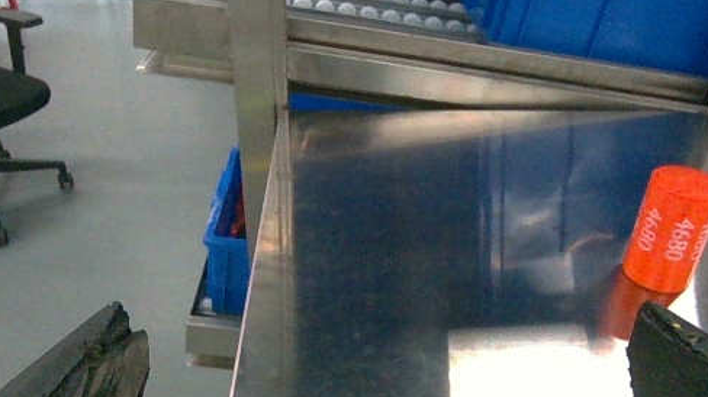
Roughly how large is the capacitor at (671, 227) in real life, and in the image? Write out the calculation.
True size ≈ 9.4 cm
Opposite edges: (646, 289), (695, 169)
Size in pixels = √((695 − 646)² + (289 − 169)²) = 130 px
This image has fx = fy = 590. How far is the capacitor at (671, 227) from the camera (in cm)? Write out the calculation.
Distance from the camera = focal length × true size / size in pixels = 590 × 9.4 / 130 = 42.7 cm
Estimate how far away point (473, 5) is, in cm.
94.6
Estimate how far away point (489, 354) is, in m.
0.378
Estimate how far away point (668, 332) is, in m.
0.090
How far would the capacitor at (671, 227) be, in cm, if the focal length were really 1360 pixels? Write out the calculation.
Distance from the camera = focal length × true size / size in pixels = 1360 × 9.4 / 130 = 98.3 cm
